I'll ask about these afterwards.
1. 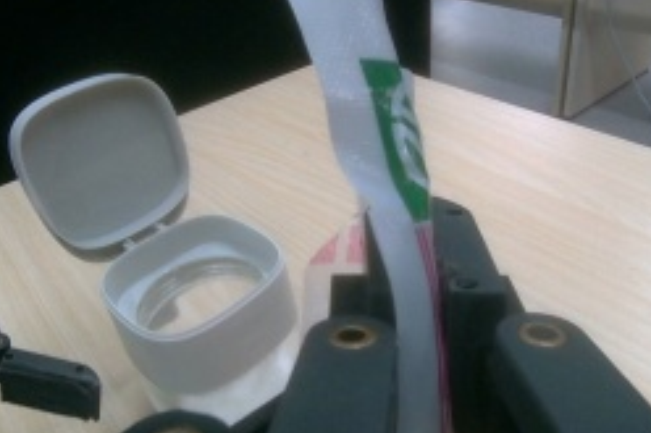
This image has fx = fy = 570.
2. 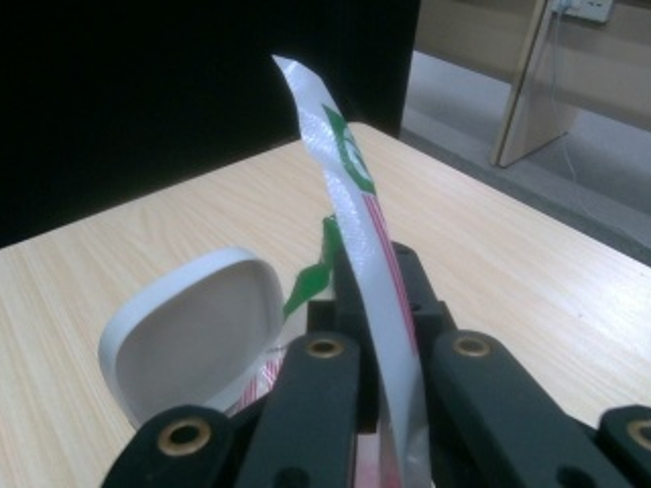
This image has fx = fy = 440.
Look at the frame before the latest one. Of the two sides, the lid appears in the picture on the left.
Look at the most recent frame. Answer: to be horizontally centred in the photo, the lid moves right.
